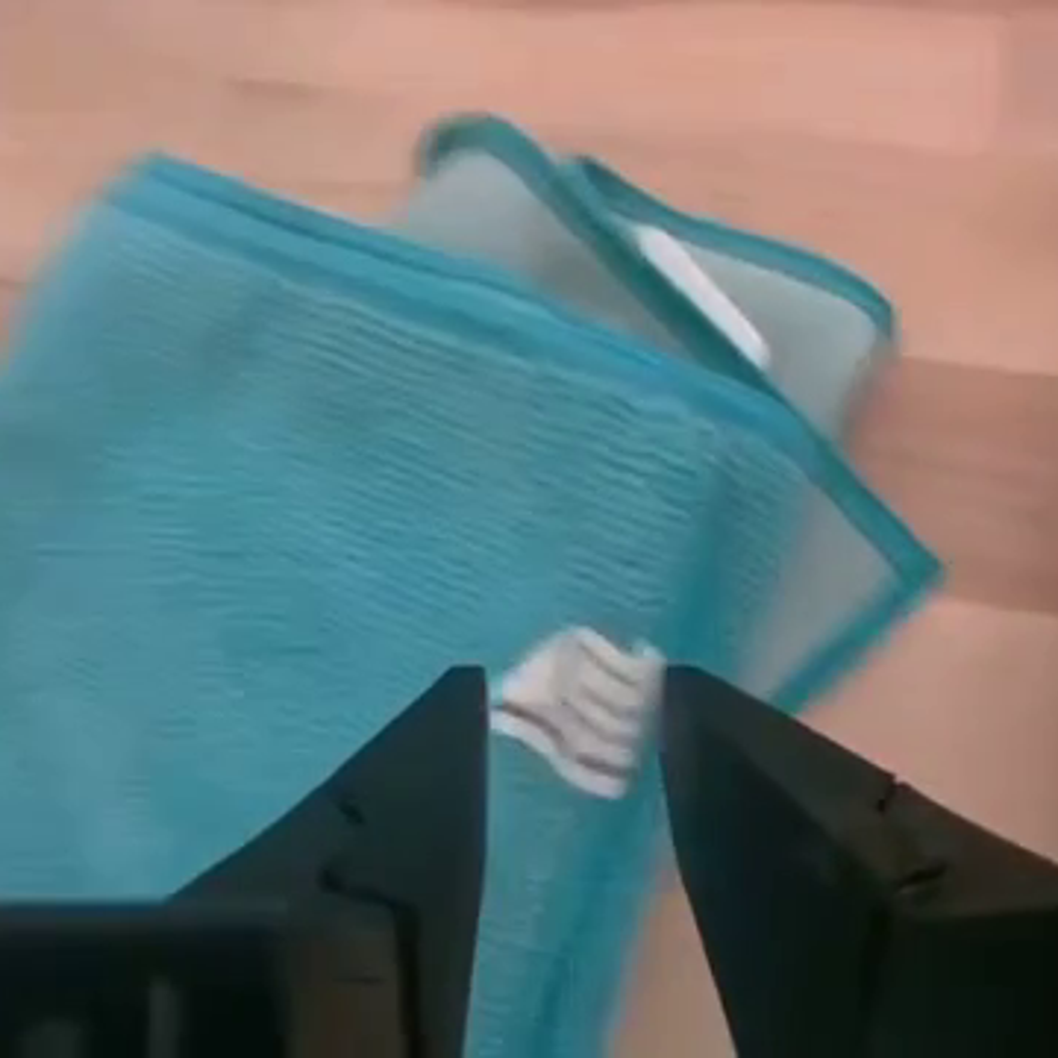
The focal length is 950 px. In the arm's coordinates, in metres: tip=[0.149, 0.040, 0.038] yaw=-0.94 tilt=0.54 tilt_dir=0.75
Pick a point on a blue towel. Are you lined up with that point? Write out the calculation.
Blue towel: pixel (324, 468)
Spot straight below the gripper: (568, 698)
Error right in the picture ≈ -0.042 m
Error up in the picture ≈ 0.038 m
Picture right, in the arm's axes = (cos(yaw), sin(yaw)) = (cos(-0.94), sin(-0.94)) = (0.590, -0.808)
Picture up, in the arm's axes = (-sin(yaw), cos(yaw)) = (0.808, 0.590)
Move = error right · picture right + error up · picture up = -0.042 · (0.590, -0.808) + 0.038 · (0.808, 0.590) = (0.006, 0.056) m
Target = tip + move = (0.149, 0.040) + (0.006, 0.056) = (0.155, 0.096) m
Distance to move = √(0.006² + 0.056²) = 0.056 m
Lined up (within 0.02 m)? 0.056 ≥ 0.02, so no
